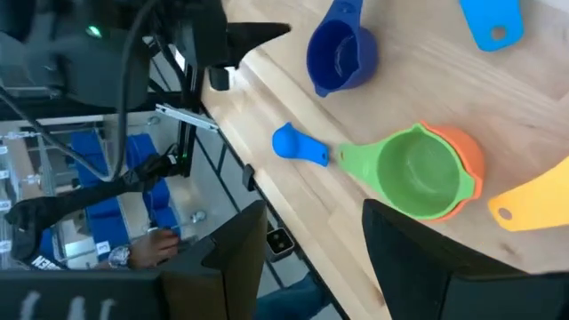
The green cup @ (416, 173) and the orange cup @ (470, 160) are 70 mm apart.
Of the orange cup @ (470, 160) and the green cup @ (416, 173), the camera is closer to the orange cup.
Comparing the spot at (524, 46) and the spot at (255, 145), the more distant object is the spot at (255, 145).
